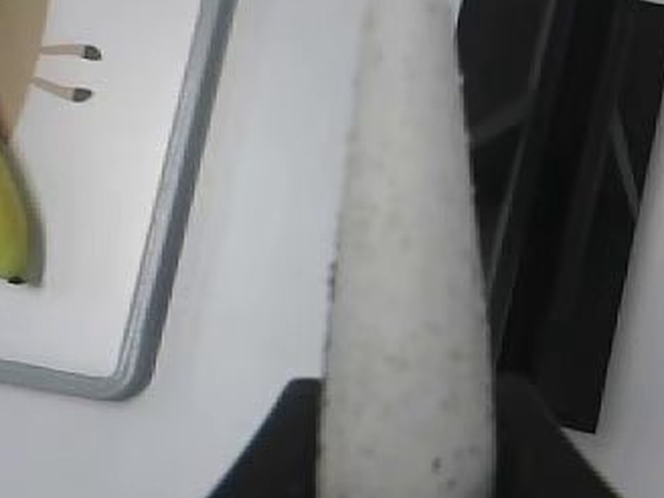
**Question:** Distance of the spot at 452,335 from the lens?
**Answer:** Roughly 4.0 in.

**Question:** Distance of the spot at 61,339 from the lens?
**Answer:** Roughly 14.2 in.

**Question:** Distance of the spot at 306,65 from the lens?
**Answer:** Roughly 14.6 in.

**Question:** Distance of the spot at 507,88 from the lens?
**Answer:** Roughly 14.0 in.

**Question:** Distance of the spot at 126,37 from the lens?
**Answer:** Roughly 14.6 in.

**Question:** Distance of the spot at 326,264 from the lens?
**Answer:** Roughly 14.2 in.

